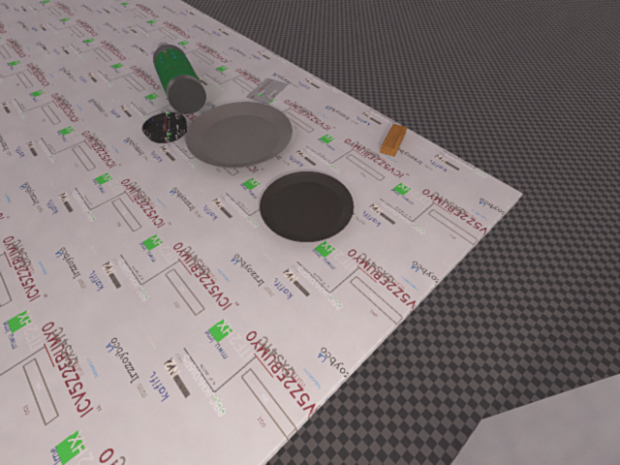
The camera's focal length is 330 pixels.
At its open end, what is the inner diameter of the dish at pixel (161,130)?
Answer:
0.077 m
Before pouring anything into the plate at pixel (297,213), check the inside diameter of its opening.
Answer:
0.137 m
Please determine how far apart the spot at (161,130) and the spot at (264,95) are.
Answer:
0.220 m
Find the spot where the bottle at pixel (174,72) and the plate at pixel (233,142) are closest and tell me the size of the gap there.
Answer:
0.028 m
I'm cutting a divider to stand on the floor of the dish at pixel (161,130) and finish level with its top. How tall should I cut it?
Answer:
0.010 m
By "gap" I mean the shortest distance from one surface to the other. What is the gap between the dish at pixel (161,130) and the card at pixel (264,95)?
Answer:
0.138 m
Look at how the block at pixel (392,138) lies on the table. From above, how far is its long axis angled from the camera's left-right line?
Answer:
65 deg
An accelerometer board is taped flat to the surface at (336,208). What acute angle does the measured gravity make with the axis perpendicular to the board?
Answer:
0 deg
